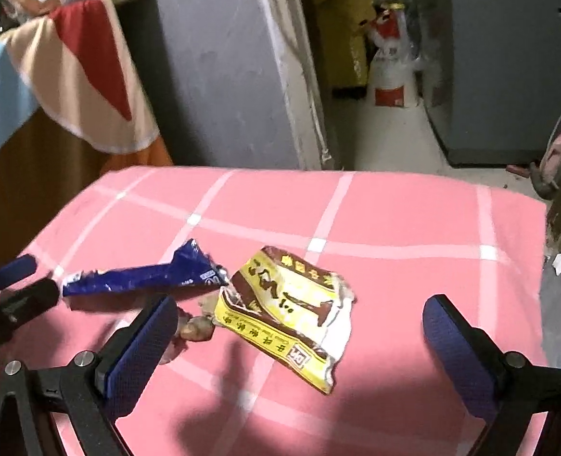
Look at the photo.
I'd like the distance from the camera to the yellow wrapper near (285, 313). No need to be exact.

14 cm

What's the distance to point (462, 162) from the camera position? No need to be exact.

86 cm

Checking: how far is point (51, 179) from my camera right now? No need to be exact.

31 cm

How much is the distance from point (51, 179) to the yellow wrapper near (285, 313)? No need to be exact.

37 cm

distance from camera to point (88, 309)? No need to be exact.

19 cm

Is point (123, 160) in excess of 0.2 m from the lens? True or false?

true

